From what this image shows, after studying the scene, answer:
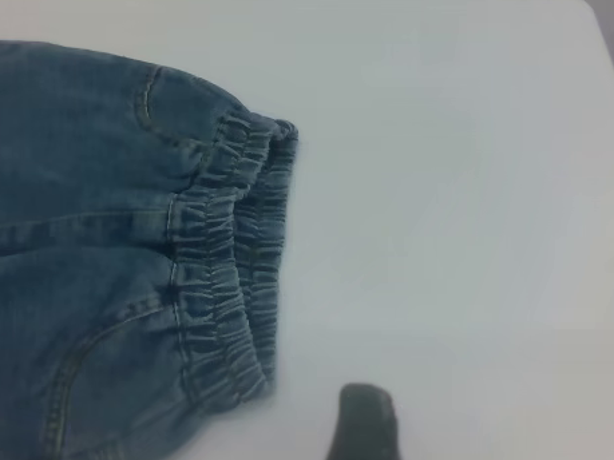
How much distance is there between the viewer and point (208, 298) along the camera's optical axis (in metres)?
0.50

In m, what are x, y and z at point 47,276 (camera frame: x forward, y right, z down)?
(0.494, -0.158, 0.028)

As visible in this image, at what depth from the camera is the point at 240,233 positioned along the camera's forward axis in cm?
54.1

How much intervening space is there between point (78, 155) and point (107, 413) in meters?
0.20

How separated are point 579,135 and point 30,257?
405 mm

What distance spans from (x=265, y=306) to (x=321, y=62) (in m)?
0.25

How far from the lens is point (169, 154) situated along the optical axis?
1.890 feet

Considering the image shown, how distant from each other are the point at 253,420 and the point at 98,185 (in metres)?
0.20

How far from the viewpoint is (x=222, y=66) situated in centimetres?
66.5

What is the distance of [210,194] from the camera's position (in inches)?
21.86

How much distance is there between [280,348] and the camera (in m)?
0.49

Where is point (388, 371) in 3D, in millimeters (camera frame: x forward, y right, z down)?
(482, 48, 83)

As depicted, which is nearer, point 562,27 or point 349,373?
point 349,373

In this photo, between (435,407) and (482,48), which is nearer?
(435,407)

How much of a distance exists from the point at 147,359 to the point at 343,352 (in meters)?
0.12

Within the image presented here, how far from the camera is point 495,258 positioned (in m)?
0.54

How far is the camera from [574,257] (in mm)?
543

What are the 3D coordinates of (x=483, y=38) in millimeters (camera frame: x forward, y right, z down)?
(697, 150, -164)

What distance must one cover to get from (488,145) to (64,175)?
30.8 centimetres

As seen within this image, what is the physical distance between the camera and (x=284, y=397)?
46.7 centimetres

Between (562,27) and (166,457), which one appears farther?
(562,27)
